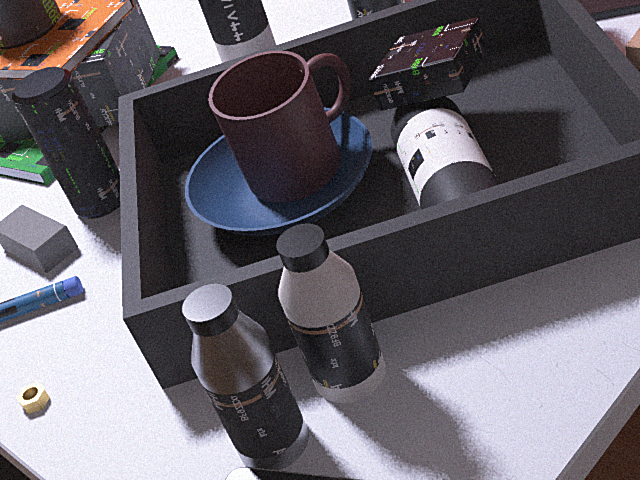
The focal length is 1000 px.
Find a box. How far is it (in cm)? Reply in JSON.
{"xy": [429, 64], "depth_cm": 76.4}
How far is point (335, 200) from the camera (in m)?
0.77
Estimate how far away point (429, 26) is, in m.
0.90
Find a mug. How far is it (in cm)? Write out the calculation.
Position in the image: (283, 135)
Opposite edges: (262, 52), (325, 184)
Size in the image = sqrt((325 - 262)^2 + (184 - 52)^2) = 146 px
True size ≈ 12.0 cm
Distance = focal length * true size / size in the image = 1000 * 12.0 / 146 = 82.2 cm
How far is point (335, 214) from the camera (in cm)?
81.3
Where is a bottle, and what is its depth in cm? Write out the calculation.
Position in the image: (328, 317)
Opposite edges: (290, 325), (363, 300)
Size in the image = sqrt((363 - 290)^2 + (325 - 300)^2) = 77 px
True size ≈ 4.8 cm
Distance = focal length * true size / size in the image = 1000 * 4.8 / 77 = 62.3 cm
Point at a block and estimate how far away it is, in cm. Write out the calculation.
Position in the image: (36, 238)
Opposite edges: (24, 260), (48, 217)
Size in the image = sqrt((48 - 24)^2 + (260 - 217)^2) = 49 px
True size ≈ 4.3 cm
Distance = focal length * true size / size in the image = 1000 * 4.3 / 49 = 87.8 cm
